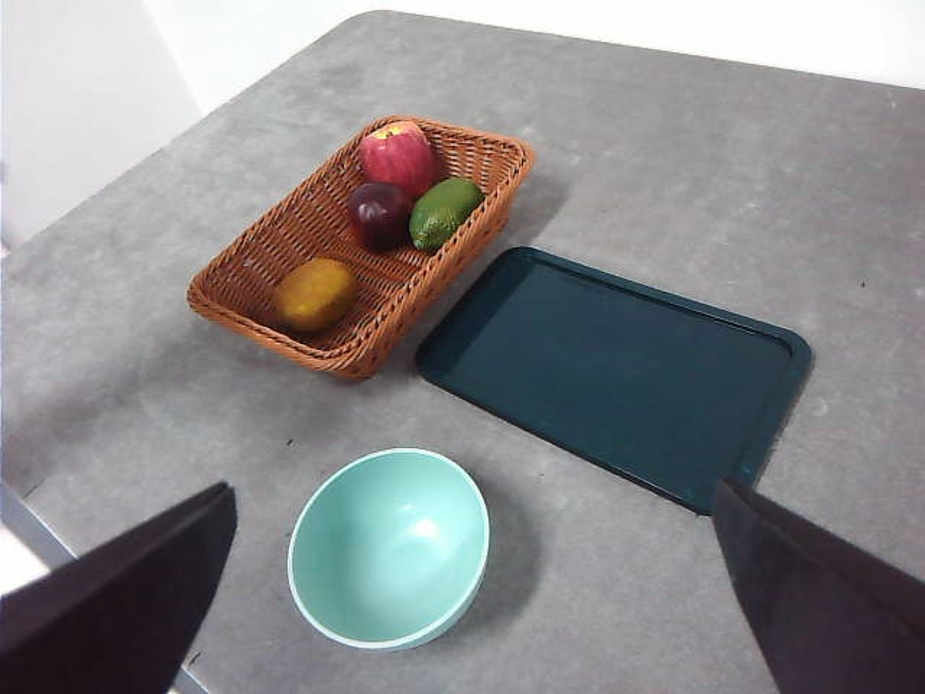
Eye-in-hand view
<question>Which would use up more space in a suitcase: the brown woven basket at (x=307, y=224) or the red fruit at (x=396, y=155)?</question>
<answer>the brown woven basket</answer>
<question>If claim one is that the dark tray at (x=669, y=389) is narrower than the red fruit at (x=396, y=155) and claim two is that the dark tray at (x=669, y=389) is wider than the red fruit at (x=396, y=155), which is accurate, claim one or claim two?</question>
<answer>claim two</answer>
